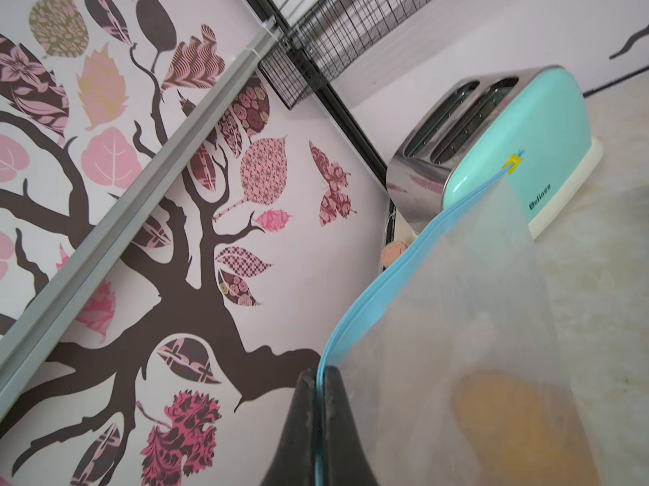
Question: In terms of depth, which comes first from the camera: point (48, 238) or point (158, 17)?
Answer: Point (48, 238).

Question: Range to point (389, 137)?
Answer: 68.2 cm.

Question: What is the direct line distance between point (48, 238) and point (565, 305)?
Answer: 57.6 cm.

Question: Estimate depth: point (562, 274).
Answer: 38.3 cm.

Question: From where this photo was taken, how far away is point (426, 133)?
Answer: 42.8 cm.

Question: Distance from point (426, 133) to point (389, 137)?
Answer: 27.0 cm.

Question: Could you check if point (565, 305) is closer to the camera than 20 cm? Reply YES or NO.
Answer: NO.

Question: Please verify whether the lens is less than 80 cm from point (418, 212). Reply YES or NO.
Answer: YES.

